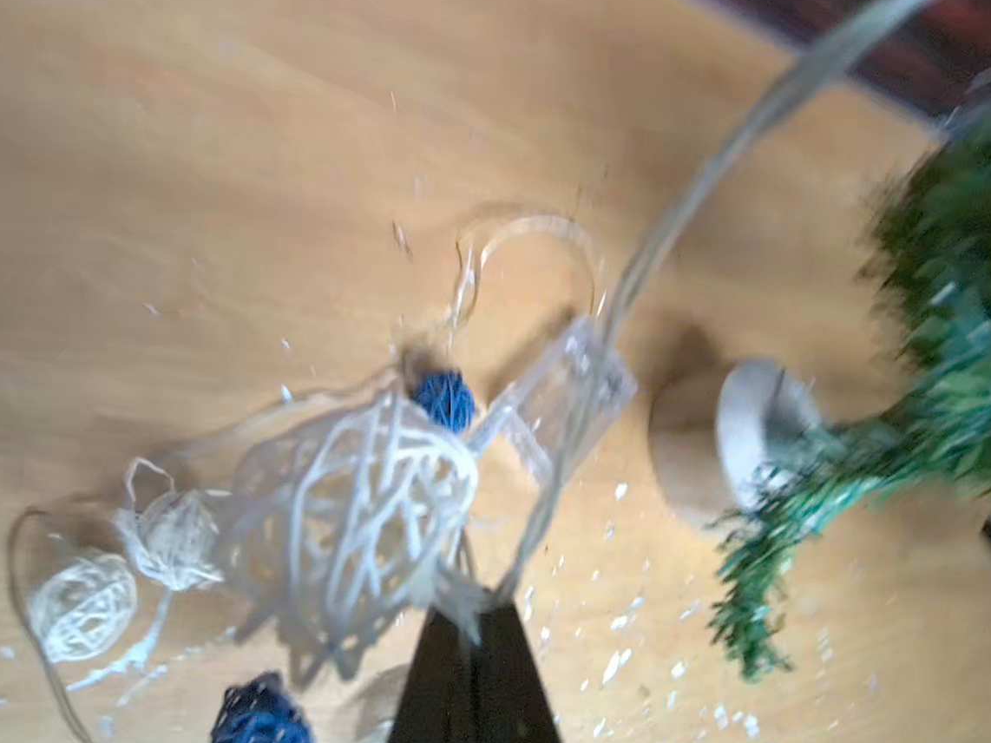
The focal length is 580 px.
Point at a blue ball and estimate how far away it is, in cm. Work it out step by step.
Pixel: (443, 396)
Edges: (425, 376), (471, 419)
Apparent size = √((471 - 425)² + (419 - 376)²) = 63 px
Real size ≈ 3.0 cm
Distance = focal length × real size / apparent size = 580 × 3.0 / 63 = 27.6 cm
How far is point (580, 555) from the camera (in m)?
0.30
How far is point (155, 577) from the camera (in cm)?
21.5
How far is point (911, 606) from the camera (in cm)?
42.8
